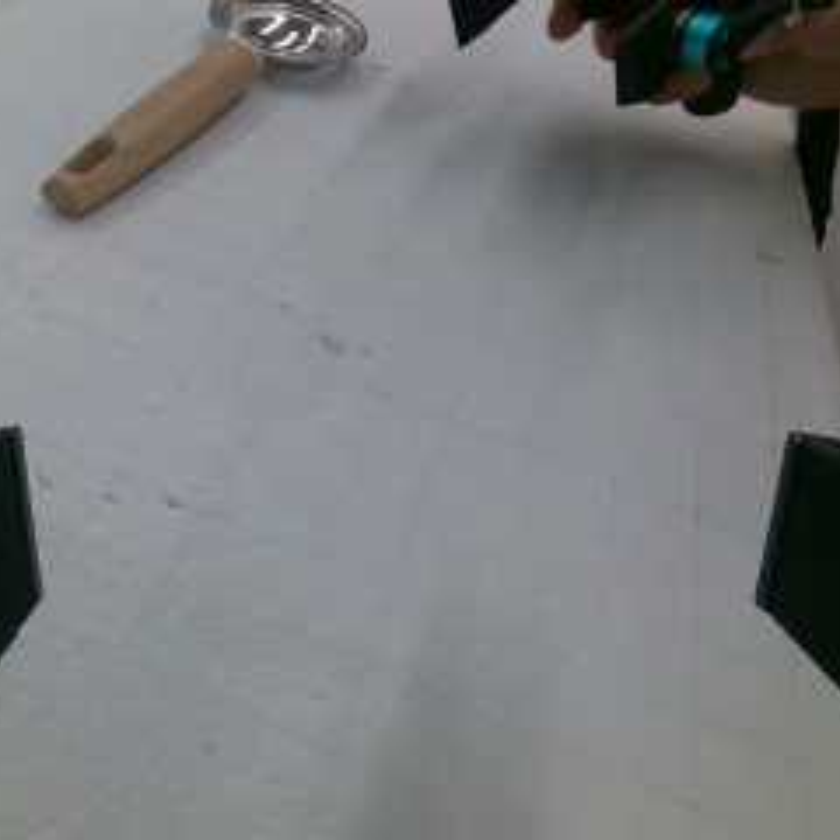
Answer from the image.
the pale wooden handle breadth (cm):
2.2
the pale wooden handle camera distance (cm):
28.4
